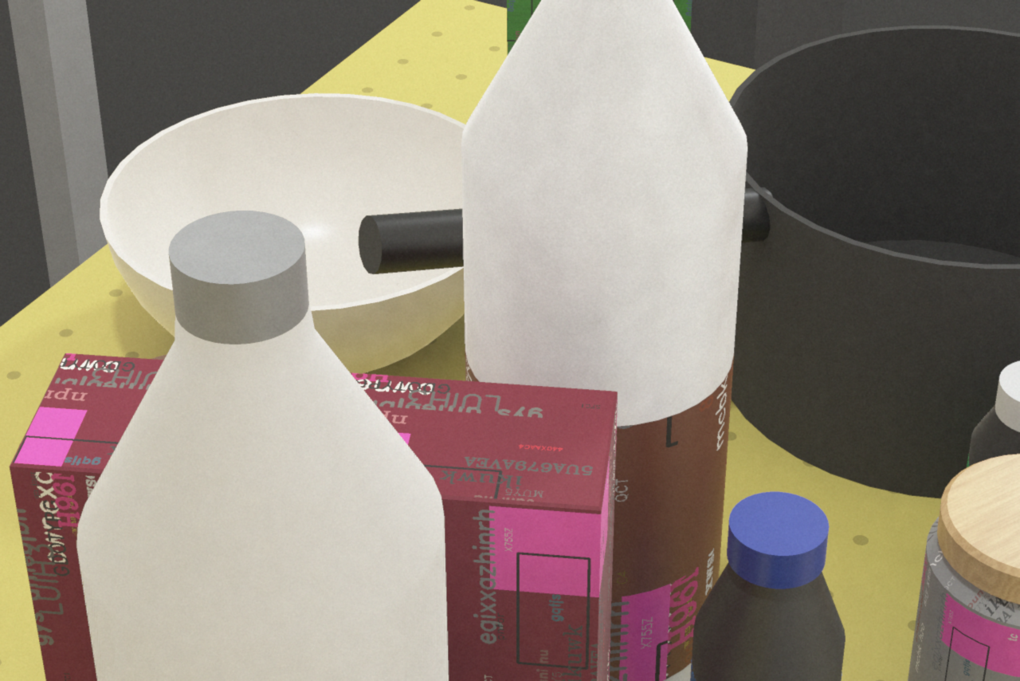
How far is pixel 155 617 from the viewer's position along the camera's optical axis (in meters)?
0.50

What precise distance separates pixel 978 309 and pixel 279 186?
1.170ft

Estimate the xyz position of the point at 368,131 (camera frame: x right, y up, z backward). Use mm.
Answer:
(-67, 99, -1042)

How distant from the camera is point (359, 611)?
503 mm

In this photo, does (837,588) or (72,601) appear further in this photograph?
(837,588)

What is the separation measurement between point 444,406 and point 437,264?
0.19m

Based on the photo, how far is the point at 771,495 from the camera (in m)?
0.68

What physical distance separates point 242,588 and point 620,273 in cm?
20.1

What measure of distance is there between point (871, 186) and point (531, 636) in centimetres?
46.9

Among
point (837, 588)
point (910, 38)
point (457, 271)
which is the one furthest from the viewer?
point (910, 38)

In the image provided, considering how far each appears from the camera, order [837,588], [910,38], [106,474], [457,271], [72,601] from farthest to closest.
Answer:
[910,38] → [457,271] → [837,588] → [72,601] → [106,474]

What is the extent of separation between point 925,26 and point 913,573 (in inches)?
10.56

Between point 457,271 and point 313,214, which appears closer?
point 457,271

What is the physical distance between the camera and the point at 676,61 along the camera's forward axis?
2.123 ft

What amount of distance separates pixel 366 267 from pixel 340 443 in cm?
32.0

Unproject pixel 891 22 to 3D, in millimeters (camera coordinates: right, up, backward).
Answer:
(535, 446, -3100)

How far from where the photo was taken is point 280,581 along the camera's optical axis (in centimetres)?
49.5

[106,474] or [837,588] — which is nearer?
[106,474]

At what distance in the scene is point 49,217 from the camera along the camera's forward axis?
2.21 meters

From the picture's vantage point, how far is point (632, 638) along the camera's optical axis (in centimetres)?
74.2

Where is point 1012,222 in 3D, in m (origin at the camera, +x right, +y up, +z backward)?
(0.236, 0.056, -1.036)

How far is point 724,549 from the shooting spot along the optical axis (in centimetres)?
87.8

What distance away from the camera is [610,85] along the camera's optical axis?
25.18 inches
